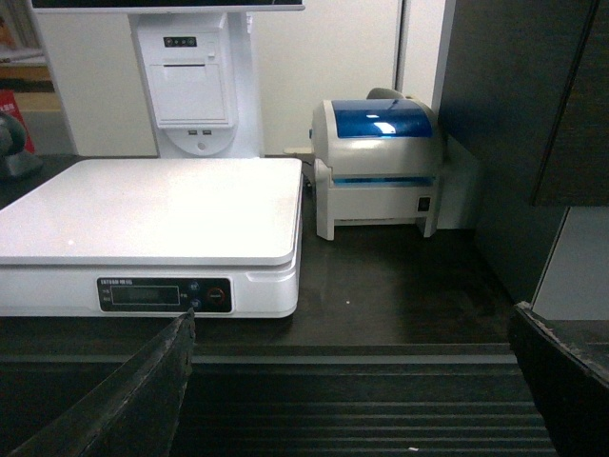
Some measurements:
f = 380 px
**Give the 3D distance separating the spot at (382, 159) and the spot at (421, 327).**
Close to 21.7 centimetres.

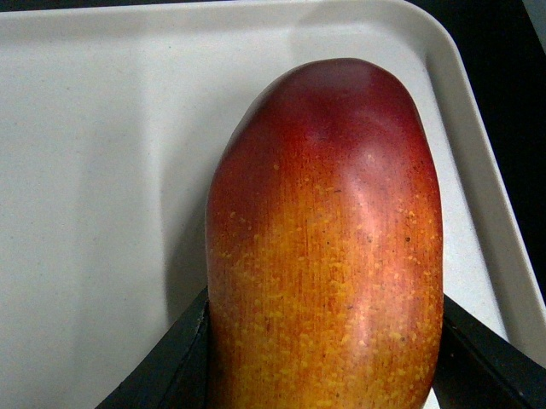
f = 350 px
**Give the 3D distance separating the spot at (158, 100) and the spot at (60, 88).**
Close to 3.8 centimetres.

